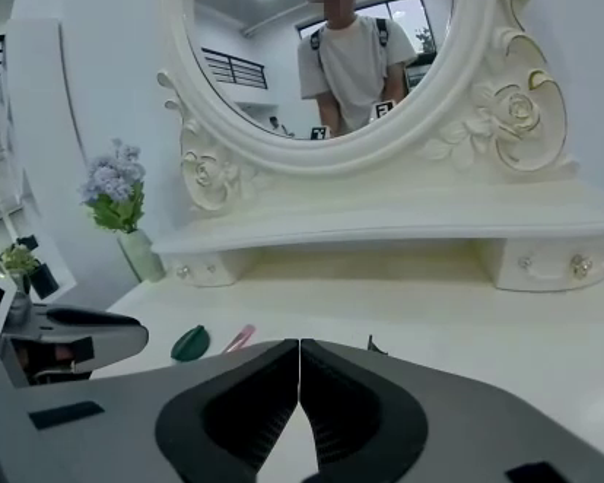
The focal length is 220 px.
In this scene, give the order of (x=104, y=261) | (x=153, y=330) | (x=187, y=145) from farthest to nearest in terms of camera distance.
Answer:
(x=104, y=261) > (x=187, y=145) > (x=153, y=330)

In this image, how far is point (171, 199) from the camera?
55.1 cm

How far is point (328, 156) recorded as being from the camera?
30.1 centimetres

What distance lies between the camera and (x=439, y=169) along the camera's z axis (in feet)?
0.863

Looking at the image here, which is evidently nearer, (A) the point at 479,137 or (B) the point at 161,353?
(A) the point at 479,137

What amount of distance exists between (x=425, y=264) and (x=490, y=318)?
11.9cm

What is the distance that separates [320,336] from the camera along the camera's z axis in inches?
9.10

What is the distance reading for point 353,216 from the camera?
0.268 meters

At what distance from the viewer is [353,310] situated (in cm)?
25.4

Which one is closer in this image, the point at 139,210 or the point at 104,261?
the point at 139,210

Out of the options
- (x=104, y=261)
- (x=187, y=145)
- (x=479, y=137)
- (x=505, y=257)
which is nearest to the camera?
(x=505, y=257)

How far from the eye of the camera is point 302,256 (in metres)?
0.402

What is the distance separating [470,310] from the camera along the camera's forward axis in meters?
0.197

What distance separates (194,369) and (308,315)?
201 mm

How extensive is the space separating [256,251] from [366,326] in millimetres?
260

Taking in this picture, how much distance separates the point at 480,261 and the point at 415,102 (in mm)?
227

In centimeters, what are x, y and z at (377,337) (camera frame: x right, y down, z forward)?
(7.6, 9.8, 20.9)

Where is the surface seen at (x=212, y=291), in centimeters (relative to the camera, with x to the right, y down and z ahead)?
(-15.8, 8.8, 37.3)

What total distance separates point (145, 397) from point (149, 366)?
10.31 inches

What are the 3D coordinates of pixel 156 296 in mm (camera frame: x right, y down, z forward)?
(-294, 115, 399)

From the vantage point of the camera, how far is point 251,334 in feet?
0.846

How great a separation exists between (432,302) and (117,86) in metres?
0.848

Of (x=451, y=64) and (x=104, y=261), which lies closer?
(x=451, y=64)
